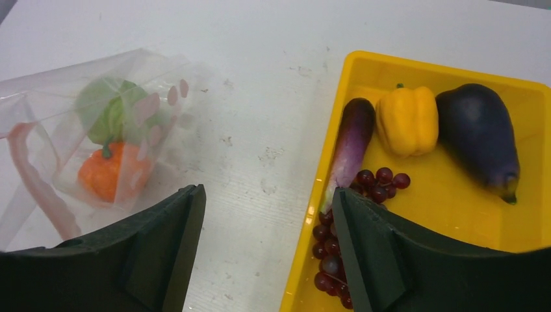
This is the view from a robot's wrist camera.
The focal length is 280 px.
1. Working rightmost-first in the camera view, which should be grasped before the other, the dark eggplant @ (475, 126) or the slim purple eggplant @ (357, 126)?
the dark eggplant
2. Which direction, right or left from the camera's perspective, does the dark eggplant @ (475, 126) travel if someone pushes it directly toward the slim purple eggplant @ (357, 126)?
left
